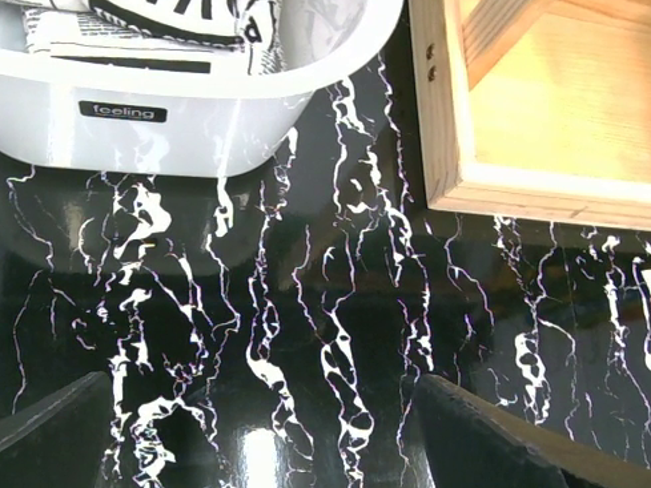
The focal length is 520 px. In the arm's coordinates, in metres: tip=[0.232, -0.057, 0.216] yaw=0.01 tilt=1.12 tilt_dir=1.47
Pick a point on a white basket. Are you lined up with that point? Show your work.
White basket: at (222, 126)
Where the gripper would land if lowered vertically: (197, 419)
Error right in the image ~ -0.001 m
Error up in the image ~ 0.164 m
Image right, in the arm's axes = (cos(yaw), sin(yaw)) = (cos(0.01), sin(0.01)) = (1.000, 0.010)
Image up, in the arm's axes = (-sin(yaw), cos(yaw)) = (-0.010, 1.000)
Move = error right * image right + error up * image up = -0.001 * (1.000, 0.010) + 0.164 * (-0.010, 1.000) = (-0.003, 0.164) m
Target = tip + move = (0.232, -0.057) + (-0.003, 0.164) = (0.229, 0.107) m
Distance to move = sqrt((-0.003)**2 + 0.164**2) = 0.164 m
Lined up (within 0.02 m)? 0.164 >= 0.02, so no
